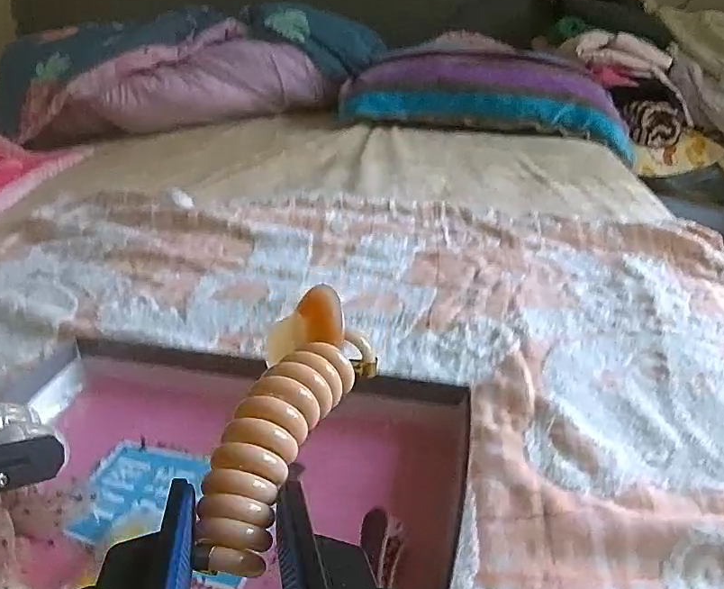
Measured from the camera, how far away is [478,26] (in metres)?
1.749

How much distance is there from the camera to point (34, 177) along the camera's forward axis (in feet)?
3.197

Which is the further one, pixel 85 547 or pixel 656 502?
pixel 656 502

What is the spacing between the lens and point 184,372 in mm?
376

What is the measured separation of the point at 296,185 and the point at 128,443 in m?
0.546

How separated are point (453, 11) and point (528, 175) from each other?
1203 mm

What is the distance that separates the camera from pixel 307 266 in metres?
0.565

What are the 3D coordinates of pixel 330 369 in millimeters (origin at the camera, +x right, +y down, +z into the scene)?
(-8, 19, 136)

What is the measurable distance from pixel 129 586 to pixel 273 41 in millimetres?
1322

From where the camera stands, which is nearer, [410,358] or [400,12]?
[410,358]

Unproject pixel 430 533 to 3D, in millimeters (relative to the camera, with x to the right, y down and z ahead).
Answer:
(41, 125, 275)

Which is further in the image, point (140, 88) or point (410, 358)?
point (140, 88)

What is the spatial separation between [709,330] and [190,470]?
471 millimetres

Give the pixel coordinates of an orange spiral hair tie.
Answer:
(276, 427)

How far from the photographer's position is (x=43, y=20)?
184.8cm

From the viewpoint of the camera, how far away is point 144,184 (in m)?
0.877

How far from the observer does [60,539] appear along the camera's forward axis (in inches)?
10.06

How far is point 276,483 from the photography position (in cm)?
11.4

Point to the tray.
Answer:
(456, 454)
